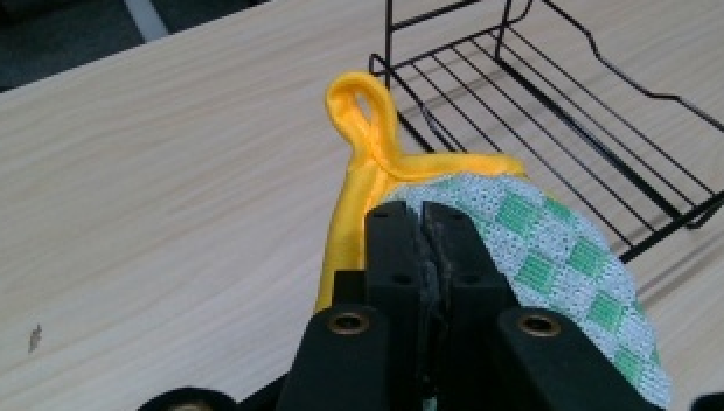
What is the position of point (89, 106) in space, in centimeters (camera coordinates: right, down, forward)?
(-20.5, -7.5, 38.7)

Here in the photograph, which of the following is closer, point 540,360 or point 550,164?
point 540,360

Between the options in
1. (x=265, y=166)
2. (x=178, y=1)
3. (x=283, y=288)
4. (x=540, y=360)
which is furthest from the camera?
(x=178, y=1)

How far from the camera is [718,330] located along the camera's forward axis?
0.28 meters

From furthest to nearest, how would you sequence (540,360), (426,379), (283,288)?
(283,288)
(426,379)
(540,360)

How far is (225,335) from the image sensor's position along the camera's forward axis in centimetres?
28.0

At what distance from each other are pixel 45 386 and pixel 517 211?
262 millimetres

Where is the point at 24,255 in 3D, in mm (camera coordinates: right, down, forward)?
(-207, 31, 312)

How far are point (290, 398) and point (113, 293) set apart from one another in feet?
0.91

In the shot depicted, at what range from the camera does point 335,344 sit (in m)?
0.07

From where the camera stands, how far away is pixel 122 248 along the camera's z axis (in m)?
0.31

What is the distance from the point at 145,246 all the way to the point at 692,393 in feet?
1.05

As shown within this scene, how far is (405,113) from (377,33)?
0.319ft

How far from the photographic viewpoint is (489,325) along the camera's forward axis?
8.0 cm

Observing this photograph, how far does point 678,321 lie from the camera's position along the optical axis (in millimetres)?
281

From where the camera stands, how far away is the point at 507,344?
0.224 feet

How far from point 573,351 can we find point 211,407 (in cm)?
4.7

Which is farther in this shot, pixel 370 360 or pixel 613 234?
pixel 613 234

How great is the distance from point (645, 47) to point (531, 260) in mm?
379

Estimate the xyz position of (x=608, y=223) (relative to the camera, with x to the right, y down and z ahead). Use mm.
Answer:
(158, 11, 320)

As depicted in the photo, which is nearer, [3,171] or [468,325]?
[468,325]

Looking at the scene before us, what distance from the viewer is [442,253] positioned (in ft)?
0.30

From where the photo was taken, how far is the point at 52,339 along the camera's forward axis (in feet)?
0.92
